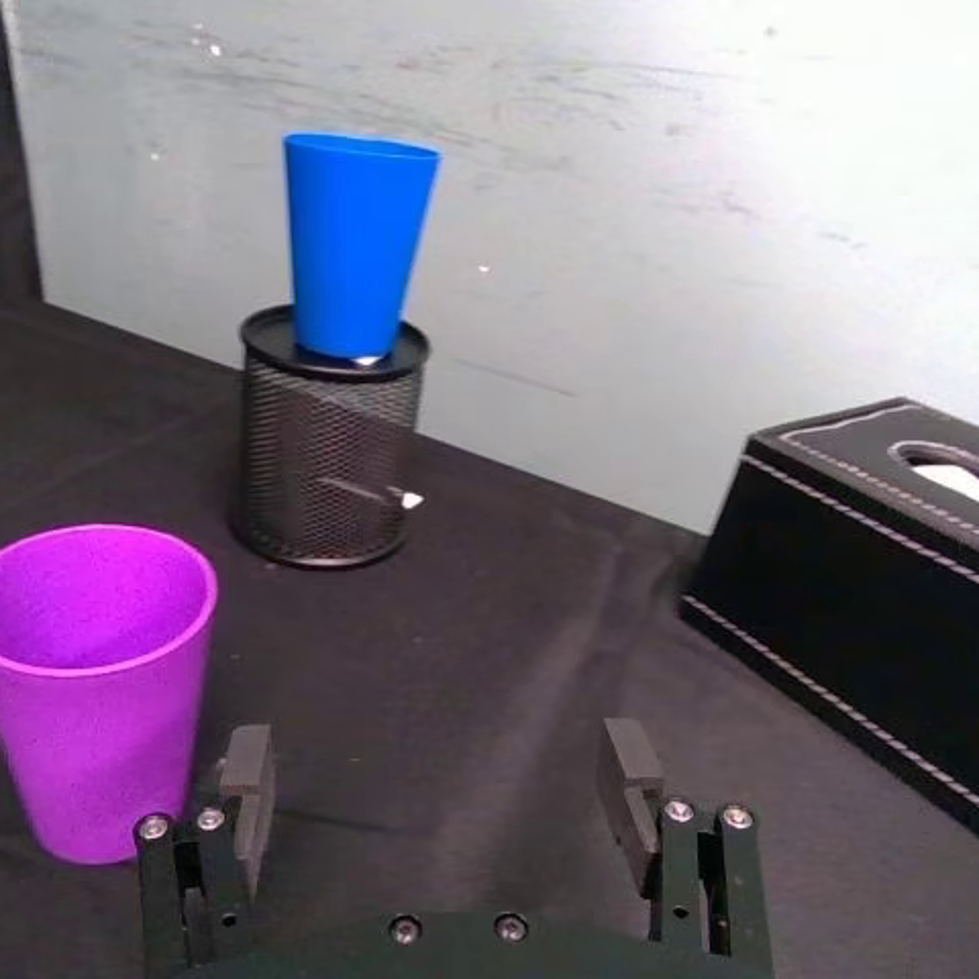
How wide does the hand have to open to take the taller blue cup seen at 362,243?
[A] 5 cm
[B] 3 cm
A
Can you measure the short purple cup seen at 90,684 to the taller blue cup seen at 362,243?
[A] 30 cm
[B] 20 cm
B
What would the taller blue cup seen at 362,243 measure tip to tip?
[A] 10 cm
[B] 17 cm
A
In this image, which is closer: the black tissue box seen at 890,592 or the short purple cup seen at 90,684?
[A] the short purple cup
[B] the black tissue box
A
